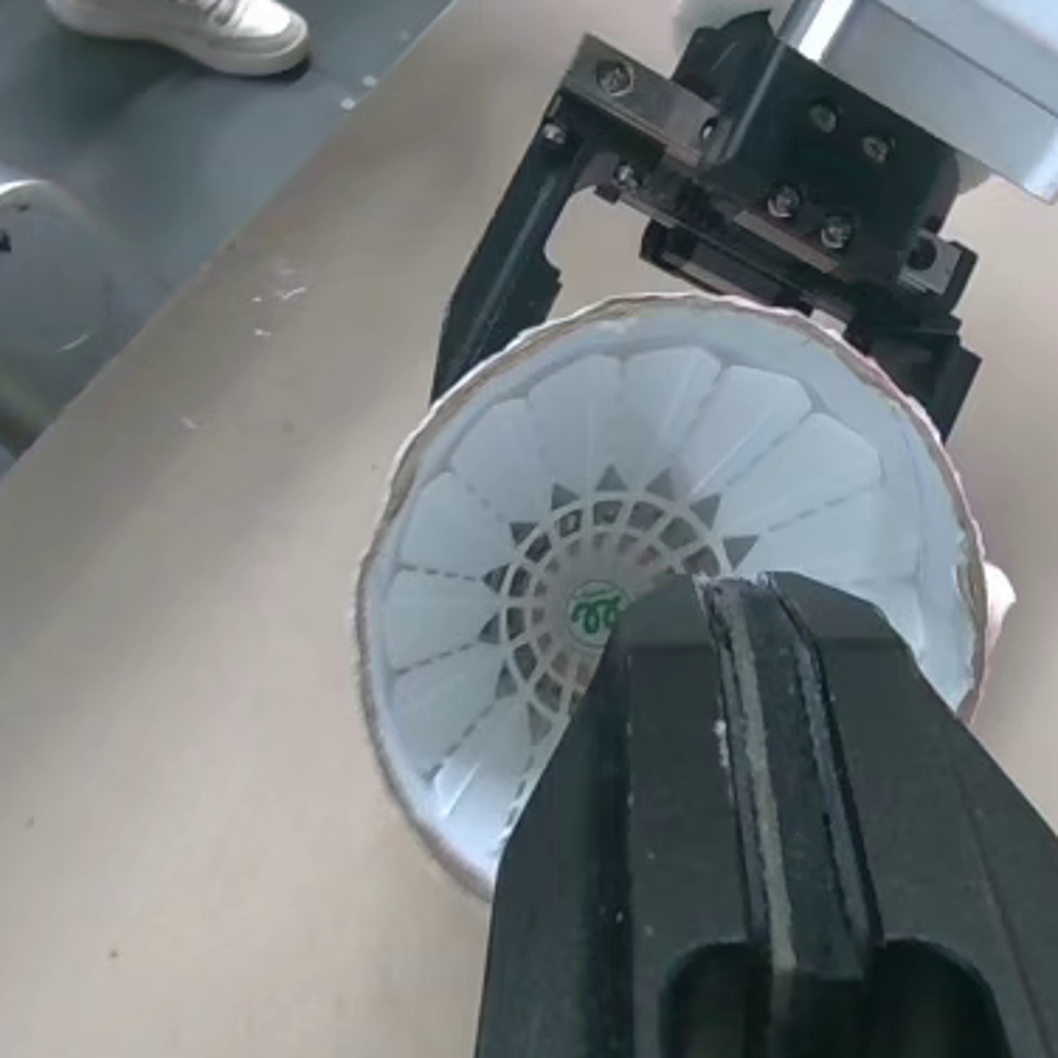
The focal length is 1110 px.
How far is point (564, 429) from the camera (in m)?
0.131
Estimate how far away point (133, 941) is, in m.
0.203
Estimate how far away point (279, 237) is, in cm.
26.4
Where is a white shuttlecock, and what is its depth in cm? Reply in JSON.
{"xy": [651, 440], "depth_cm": 13.5}
